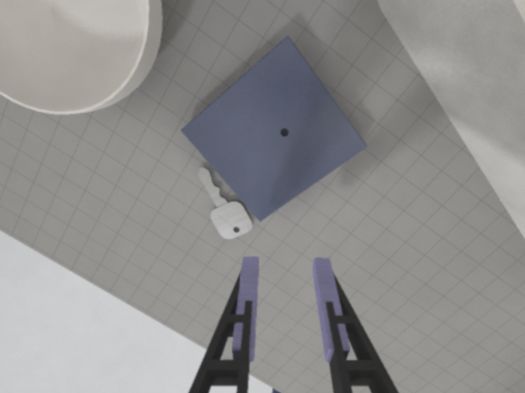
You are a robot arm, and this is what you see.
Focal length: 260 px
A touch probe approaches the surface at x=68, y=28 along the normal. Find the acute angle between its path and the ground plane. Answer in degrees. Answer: 90°
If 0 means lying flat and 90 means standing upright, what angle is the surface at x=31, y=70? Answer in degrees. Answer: 53°
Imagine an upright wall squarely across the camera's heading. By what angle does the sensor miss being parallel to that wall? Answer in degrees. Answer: 67°
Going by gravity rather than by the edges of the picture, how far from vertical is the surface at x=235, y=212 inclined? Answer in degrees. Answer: 90°
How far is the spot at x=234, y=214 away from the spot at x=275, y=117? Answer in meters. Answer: 0.06 metres
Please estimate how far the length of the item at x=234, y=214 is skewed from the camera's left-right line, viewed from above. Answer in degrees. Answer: 63°
